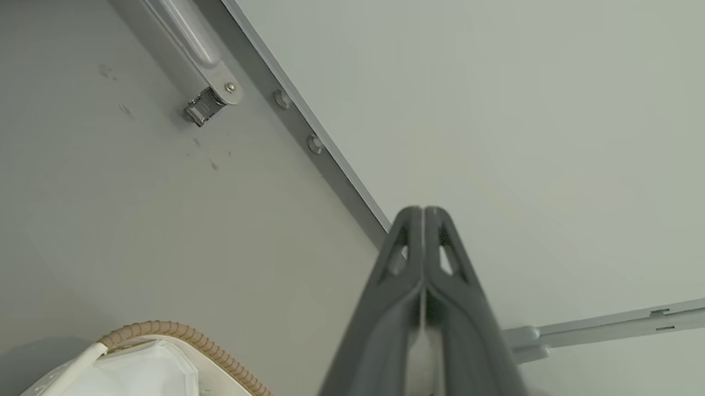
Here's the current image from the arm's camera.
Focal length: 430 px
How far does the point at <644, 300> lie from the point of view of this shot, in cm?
74.7 cm, roughly.
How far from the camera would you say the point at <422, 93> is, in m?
It's 0.651 m away.
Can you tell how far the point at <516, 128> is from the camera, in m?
Maybe 0.632 m.
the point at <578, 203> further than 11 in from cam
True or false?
True.
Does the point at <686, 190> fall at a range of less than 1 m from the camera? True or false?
True.
